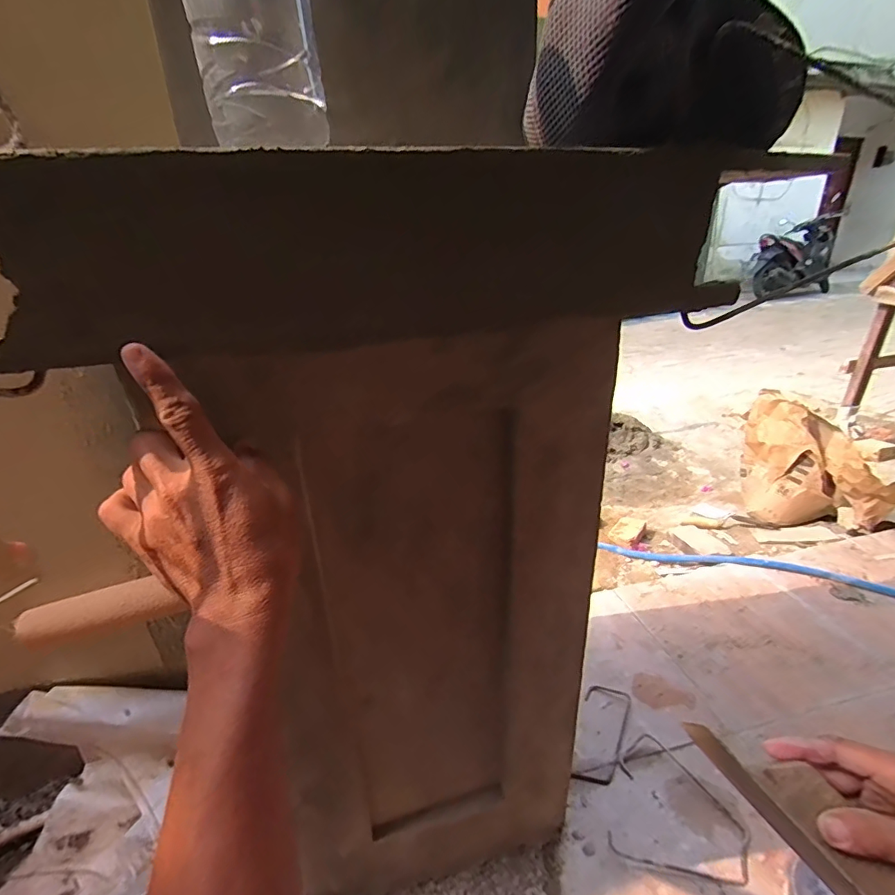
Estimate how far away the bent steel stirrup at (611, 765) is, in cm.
81.2
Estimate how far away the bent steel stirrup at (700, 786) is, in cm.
70.0
